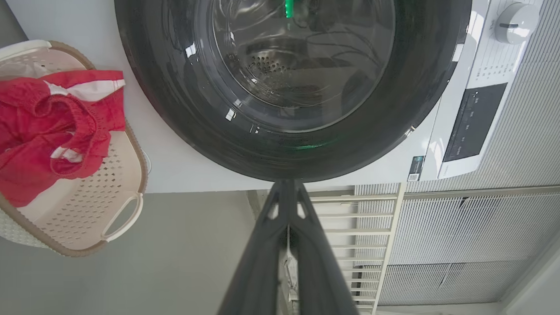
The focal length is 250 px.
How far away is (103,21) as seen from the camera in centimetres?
45.1

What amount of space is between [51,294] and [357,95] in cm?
74.1

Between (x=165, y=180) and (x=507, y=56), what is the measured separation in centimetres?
77.3

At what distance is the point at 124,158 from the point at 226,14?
368 mm

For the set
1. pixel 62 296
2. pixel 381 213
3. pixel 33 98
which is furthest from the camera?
pixel 381 213

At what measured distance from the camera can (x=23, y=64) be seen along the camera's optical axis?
377mm

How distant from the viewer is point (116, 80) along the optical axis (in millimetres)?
439

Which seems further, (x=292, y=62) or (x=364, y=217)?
(x=364, y=217)

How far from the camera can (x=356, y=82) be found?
1.486ft

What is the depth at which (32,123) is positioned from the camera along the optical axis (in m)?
0.366

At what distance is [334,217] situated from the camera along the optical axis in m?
1.987

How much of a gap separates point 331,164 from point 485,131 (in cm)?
35.1

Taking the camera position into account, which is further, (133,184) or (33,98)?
(133,184)

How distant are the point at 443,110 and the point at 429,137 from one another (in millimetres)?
58

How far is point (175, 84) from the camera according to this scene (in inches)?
17.58

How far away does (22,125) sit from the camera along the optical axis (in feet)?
1.185

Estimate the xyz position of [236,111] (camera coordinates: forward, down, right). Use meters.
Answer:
(0.513, -0.096, -0.089)

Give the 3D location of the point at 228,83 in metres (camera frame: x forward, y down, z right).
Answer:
(0.502, -0.150, -0.103)

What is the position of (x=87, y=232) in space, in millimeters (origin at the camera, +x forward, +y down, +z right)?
(402, 125, -320)

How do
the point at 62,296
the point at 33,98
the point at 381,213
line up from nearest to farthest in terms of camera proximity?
the point at 33,98
the point at 62,296
the point at 381,213

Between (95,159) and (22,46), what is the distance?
189 millimetres

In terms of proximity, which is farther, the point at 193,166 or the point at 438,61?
the point at 193,166

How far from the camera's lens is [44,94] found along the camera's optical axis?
354 mm
